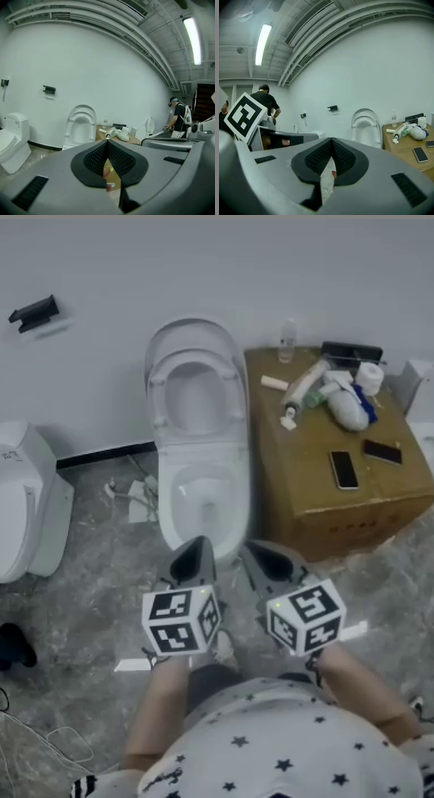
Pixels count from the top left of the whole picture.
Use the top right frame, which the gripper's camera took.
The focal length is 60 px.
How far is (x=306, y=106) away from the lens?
1804 millimetres

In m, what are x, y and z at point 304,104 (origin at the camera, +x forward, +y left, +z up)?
(1.882, 0.668, 0.082)

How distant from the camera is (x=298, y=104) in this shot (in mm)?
2107

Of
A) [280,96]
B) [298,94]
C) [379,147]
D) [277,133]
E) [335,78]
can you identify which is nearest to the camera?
[277,133]

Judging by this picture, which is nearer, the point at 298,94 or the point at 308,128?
the point at 308,128

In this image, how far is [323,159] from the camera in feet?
0.262

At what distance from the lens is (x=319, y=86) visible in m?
1.434

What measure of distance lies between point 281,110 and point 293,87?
1.022 metres

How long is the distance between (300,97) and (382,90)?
208.8cm

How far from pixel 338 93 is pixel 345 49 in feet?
3.048

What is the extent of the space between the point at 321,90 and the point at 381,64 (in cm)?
122.9

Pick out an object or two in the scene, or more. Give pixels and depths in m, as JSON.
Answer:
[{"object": "seat", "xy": [367, 126], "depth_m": 0.645}]

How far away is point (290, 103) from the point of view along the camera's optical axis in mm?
2539

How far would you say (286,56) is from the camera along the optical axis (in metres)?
1.420

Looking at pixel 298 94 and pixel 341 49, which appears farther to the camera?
pixel 298 94

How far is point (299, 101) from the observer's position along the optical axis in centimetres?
206.5

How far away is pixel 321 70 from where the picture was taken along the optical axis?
1362 millimetres

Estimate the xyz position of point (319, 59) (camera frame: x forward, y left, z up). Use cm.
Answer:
(139.2, 20.8, 122.4)
